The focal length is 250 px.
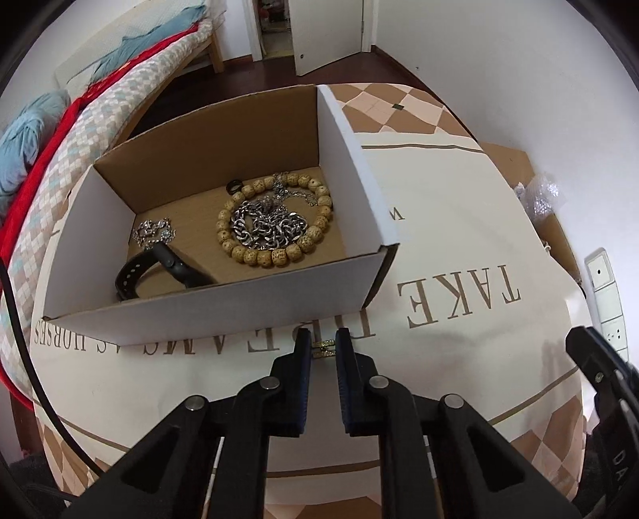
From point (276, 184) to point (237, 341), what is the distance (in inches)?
4.28

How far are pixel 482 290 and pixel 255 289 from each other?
5.54 inches

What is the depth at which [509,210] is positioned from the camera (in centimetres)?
16.3

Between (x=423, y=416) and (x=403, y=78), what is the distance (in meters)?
1.716

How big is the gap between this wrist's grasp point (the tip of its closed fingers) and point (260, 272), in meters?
0.052

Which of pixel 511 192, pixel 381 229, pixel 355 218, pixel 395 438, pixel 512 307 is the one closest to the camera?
pixel 395 438

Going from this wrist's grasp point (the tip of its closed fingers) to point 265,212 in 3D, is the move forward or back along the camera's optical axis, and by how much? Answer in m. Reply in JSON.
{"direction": "forward", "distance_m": 0.028}

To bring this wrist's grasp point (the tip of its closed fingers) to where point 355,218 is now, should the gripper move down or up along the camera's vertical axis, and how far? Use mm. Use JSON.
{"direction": "up", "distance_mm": 58}

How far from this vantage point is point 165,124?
0.113 meters

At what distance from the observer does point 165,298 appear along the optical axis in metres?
0.071

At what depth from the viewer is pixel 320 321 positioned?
0.439ft

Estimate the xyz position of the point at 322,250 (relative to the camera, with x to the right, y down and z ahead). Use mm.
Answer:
(1, -13, 149)

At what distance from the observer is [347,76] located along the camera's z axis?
112.4 cm

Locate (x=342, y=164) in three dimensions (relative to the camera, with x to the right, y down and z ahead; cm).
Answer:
(1.0, -4.9, 10.4)

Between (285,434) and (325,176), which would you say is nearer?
(285,434)

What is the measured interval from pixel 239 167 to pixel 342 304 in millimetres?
126

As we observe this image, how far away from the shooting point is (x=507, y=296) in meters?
0.134

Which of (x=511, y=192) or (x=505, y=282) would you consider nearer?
(x=505, y=282)

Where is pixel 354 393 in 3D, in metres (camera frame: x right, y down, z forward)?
(0.011, 0.041, 0.074)

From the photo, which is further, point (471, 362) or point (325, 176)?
point (325, 176)

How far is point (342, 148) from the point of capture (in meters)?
0.098

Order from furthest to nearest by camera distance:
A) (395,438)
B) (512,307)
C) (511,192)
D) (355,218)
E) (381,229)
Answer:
1. (511,192)
2. (512,307)
3. (355,218)
4. (381,229)
5. (395,438)

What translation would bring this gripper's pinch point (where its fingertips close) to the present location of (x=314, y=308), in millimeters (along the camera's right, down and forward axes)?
(-3, -18, -20)

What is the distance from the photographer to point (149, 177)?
0.144 m

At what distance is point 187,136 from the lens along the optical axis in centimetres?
12.7

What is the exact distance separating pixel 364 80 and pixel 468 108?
0.684 metres

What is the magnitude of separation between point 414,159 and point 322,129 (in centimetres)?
9.4
